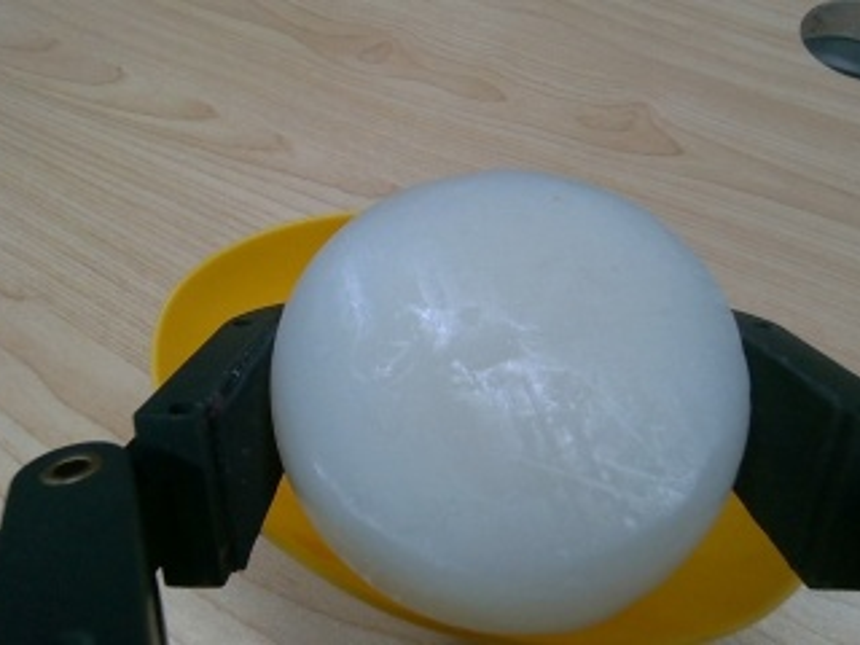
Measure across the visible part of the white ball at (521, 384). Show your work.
Physical span: about 6.1 cm
Edges: (346, 561), (670, 236)
Span in the image = sqrt((670 - 346)^2 + (561 - 236)^2) = 459 px
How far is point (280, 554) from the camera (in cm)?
14.9
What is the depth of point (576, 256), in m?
0.078
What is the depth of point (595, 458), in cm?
6.8
